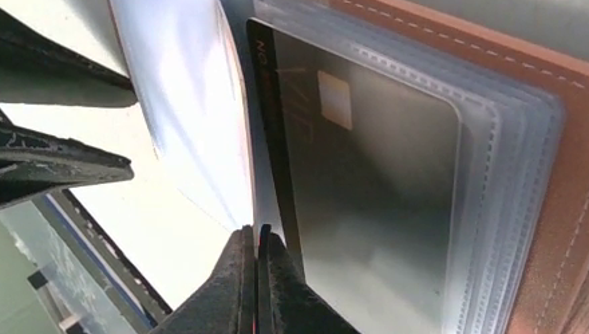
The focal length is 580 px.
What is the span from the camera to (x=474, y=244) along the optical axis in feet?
0.388

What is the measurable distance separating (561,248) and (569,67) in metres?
0.035

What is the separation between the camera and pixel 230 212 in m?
0.183

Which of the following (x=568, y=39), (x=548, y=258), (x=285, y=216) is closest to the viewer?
(x=568, y=39)

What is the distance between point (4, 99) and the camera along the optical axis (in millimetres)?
218

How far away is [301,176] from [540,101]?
0.068 metres

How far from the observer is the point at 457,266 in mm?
125

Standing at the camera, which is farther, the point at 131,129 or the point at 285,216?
the point at 131,129

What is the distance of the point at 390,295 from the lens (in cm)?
14.9

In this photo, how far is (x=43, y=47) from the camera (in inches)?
7.55

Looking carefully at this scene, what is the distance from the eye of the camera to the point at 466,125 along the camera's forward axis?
0.342 feet

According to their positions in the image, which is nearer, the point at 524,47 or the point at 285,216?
the point at 524,47

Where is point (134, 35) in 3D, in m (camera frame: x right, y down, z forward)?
(-0.049, -0.040, 0.176)

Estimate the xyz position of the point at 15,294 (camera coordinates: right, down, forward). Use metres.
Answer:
(-0.718, 0.326, 1.435)

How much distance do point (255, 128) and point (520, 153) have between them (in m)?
0.070

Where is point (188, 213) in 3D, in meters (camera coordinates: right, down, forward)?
(-0.048, 0.021, 0.258)

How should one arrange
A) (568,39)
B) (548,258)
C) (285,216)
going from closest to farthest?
(568,39)
(548,258)
(285,216)

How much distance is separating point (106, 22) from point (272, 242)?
126mm

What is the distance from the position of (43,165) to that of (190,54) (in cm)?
7.2

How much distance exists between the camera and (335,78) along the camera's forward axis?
0.122 m

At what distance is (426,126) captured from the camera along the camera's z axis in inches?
4.38

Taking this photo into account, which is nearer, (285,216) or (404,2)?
(404,2)
